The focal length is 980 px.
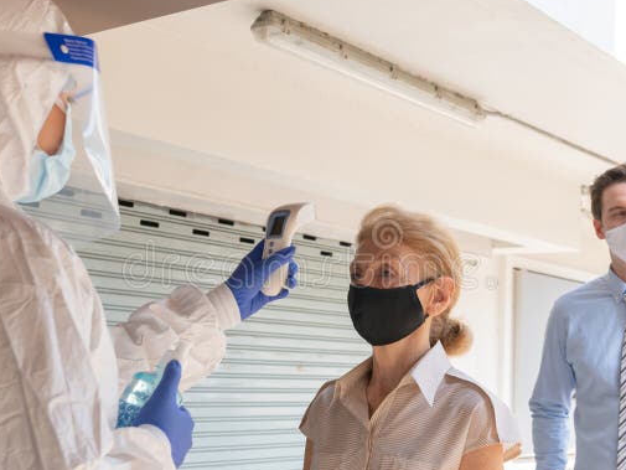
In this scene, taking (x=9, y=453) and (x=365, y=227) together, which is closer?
(x=9, y=453)

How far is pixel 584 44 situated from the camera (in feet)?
15.0

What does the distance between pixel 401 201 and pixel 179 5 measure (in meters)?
2.98

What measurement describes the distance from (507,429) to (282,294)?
28.1 inches

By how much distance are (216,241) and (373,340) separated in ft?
9.65

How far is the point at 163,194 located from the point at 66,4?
1.79 m

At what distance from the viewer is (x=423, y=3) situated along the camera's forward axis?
423 cm

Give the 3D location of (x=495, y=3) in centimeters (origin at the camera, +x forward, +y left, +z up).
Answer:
(415, -77, 98)

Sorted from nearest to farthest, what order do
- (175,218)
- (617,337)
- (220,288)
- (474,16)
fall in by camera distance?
(220,288) < (617,337) < (474,16) < (175,218)

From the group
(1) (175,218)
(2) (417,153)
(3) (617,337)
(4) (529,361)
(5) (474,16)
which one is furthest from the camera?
(4) (529,361)

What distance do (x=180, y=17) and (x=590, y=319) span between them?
2.29 metres

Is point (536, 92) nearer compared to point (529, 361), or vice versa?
point (536, 92)

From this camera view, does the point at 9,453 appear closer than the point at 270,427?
Yes

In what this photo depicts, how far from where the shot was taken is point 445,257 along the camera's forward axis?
9.57 ft

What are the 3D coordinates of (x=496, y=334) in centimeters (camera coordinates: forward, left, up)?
(854, -160, -87)

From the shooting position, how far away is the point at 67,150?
2.04 meters

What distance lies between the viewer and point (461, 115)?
5.72 meters

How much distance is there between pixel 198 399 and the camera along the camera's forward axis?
18.0 ft

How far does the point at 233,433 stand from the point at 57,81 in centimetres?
407

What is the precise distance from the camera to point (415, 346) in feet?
9.41

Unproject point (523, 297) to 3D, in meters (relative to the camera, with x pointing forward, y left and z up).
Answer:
(9.08, -1.96, -0.58)

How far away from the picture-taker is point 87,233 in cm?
229

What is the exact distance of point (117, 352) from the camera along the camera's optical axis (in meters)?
2.32
